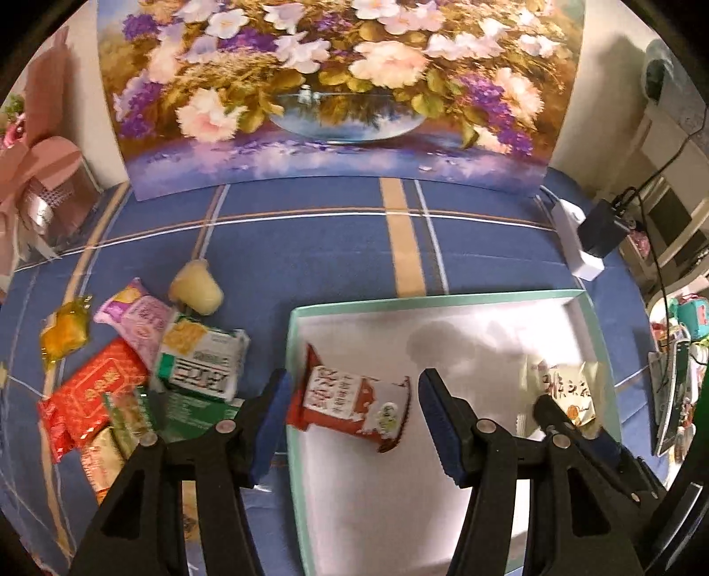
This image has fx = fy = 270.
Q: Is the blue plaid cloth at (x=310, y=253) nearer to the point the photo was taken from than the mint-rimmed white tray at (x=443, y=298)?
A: nope
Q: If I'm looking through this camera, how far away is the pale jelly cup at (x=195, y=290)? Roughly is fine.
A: 20 cm
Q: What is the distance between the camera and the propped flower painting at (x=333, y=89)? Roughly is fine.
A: 22 cm
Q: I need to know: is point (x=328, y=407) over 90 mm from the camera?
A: yep
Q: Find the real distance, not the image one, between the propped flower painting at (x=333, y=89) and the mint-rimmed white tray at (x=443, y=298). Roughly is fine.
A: 24 cm
